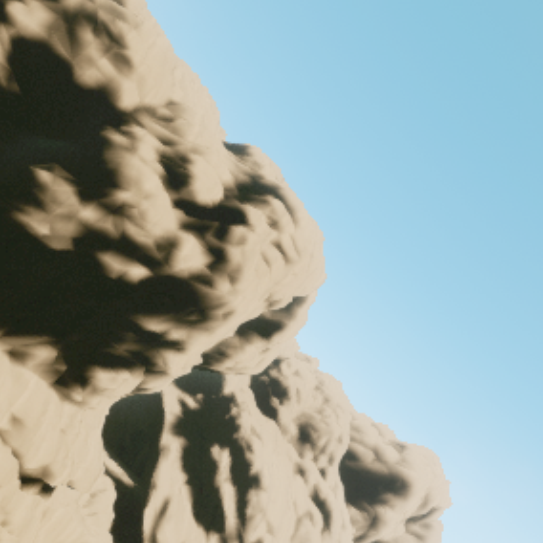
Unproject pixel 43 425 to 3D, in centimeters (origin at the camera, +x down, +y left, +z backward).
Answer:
(684, 1010, -2601)

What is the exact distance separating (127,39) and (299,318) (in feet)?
61.2

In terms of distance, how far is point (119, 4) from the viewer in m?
38.5

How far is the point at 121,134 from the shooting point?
3124cm

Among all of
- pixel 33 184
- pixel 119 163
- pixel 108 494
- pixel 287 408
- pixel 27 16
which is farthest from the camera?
pixel 287 408

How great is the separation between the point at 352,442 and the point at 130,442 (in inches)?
1280

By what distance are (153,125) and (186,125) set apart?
1.96 m

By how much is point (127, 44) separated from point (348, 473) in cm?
5291

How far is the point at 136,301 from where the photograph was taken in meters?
28.3

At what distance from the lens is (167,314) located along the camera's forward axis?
2907 cm

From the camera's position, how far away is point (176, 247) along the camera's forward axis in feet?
95.7

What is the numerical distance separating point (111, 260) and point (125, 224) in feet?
6.14

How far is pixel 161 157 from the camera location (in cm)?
3171

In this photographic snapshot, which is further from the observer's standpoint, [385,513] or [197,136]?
[385,513]

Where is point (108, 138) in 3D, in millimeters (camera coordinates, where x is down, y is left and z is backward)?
(-5932, 7745, -30565)

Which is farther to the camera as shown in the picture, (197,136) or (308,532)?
(308,532)

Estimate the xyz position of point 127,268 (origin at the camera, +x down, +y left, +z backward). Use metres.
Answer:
(0.07, 6.45, -27.68)

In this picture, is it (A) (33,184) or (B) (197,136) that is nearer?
(A) (33,184)

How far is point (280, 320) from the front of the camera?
4006 centimetres

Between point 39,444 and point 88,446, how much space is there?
3.13m

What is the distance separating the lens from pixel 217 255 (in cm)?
3078

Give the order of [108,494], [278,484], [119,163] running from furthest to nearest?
[278,484]
[108,494]
[119,163]

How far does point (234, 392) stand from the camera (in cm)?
5489
